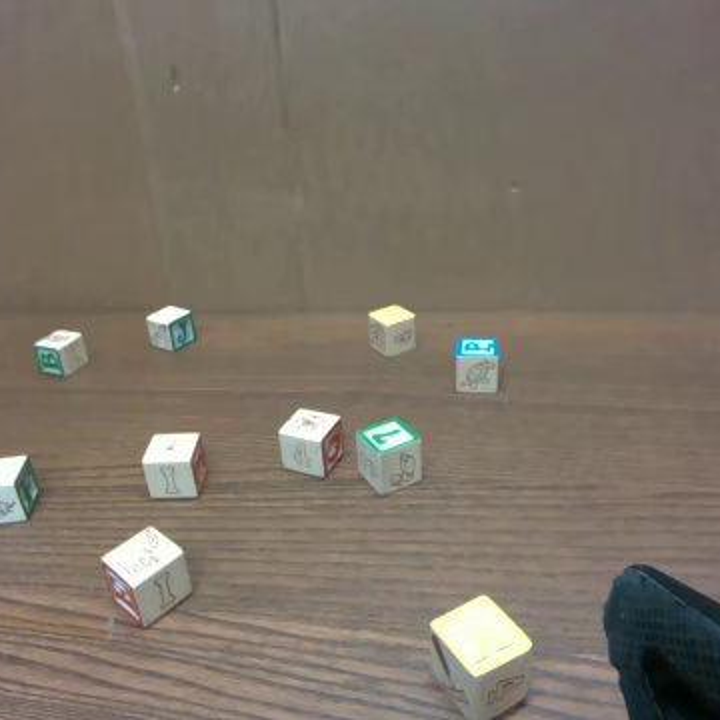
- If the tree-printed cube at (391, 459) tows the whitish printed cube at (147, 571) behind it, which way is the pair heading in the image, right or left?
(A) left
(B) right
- B
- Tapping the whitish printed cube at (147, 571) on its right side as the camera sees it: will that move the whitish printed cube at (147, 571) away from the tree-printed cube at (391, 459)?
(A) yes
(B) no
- A
